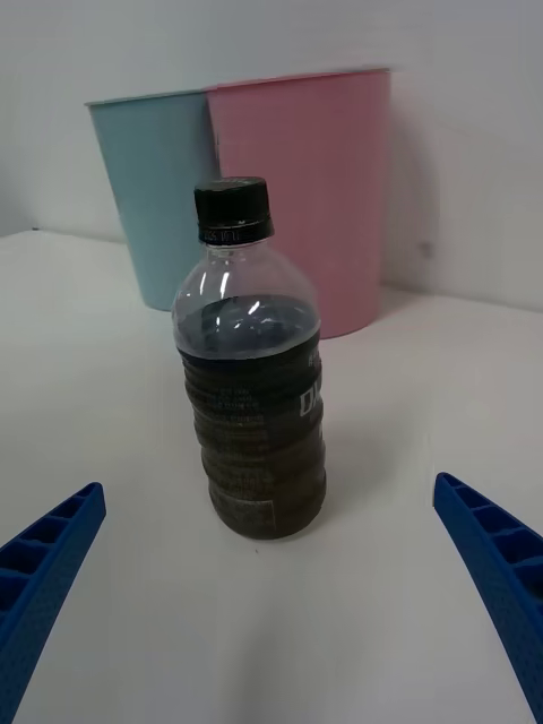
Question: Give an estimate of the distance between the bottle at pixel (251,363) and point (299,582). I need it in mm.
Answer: 123 mm.

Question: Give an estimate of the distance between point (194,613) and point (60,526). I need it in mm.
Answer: 129 mm.

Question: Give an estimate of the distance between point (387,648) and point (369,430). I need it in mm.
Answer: 149 mm.

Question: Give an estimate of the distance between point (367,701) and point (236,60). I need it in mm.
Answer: 592 mm.

